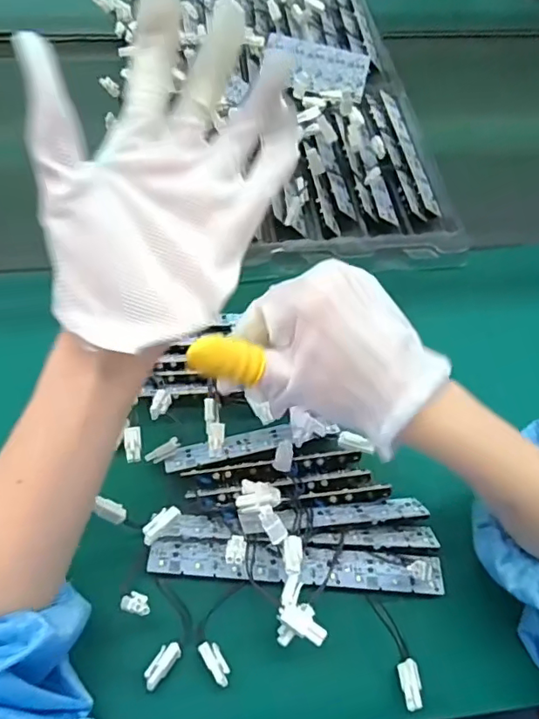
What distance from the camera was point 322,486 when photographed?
37.6 centimetres

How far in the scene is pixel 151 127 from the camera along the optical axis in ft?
0.858

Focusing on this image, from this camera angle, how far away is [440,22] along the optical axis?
798mm

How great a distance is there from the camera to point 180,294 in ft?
0.881

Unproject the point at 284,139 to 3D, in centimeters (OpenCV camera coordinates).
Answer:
(0.9, -12.4, 30.4)

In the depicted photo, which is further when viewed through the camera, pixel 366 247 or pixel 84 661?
pixel 366 247

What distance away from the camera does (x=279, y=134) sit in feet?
0.989

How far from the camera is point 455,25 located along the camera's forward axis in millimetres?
789

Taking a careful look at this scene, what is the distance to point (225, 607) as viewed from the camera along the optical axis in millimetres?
350

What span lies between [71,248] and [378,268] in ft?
1.037

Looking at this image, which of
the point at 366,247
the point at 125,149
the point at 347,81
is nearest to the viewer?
the point at 125,149

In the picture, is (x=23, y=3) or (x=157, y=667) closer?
(x=157, y=667)

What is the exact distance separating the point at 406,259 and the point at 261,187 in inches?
9.25

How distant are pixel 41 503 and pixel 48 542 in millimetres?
23

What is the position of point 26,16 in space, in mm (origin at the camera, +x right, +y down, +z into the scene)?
(-406, -574, 901)

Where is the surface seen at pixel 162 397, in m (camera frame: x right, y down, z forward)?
(-0.072, 0.025, 0.361)

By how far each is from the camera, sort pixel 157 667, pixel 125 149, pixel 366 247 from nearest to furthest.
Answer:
pixel 125 149 < pixel 157 667 < pixel 366 247

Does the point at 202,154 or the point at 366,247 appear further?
the point at 366,247

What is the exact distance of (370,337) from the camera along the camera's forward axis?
253 mm

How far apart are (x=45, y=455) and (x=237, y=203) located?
160mm

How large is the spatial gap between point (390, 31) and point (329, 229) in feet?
1.640

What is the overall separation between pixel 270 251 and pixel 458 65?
1.838ft

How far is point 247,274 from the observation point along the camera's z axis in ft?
1.552
